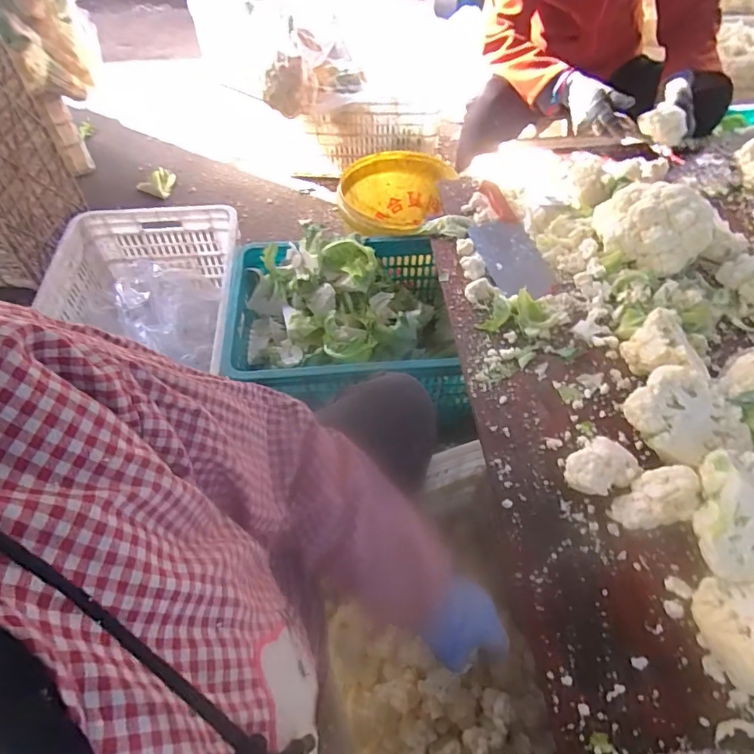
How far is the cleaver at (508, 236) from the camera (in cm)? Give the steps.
Endpoints: (479, 185), (549, 293)
Actual size ≈ 22.7 cm
Size in the image = sqrt((549 - 479)^2 + (293 - 185)^2) = 129 px
Focal length ≈ 490 px
Distance from the camera = focal length * actual size / size in the image = 490 * 22.7 / 129 = 86.2 cm
